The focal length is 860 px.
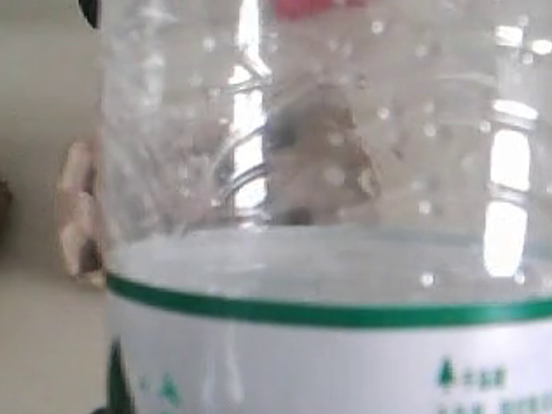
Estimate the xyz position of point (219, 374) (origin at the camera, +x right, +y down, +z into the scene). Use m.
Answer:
(-0.005, 0.015, 0.078)

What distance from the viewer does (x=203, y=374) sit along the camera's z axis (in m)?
0.079

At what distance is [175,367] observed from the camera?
0.081 m

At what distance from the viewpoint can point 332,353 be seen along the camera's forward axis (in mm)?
76

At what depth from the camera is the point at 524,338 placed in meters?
0.078

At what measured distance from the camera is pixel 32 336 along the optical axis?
370mm

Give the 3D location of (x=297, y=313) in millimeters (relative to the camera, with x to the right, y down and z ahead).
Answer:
(2, 10, 77)

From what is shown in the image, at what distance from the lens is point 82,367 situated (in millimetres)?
359

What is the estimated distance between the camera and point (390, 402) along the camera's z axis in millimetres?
75

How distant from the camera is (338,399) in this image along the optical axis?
0.075 m

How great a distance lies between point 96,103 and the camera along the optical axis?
41.7cm

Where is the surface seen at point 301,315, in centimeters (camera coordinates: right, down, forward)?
(0.2, 1.0, 7.7)
